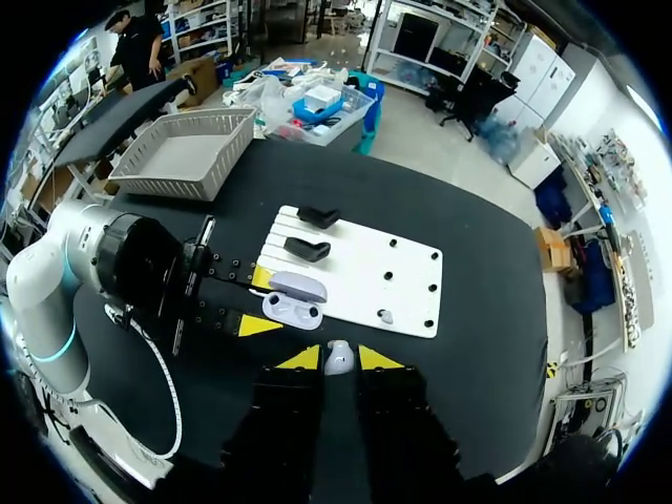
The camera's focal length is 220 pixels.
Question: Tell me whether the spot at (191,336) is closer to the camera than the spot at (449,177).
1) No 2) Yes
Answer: 2)

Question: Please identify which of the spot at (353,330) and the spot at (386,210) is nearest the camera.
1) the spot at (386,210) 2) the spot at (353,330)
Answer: 2)

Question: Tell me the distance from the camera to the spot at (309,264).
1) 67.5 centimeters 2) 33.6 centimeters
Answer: 2)

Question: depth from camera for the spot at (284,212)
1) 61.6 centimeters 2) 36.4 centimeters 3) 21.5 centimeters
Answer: 2)

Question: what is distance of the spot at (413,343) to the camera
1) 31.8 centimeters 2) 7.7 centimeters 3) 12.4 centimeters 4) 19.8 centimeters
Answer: 1)

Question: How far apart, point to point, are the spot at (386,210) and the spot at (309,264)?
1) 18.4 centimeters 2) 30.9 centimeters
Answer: 1)

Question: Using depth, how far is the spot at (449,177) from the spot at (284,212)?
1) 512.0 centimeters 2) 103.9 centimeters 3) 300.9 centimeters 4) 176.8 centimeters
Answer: 4)

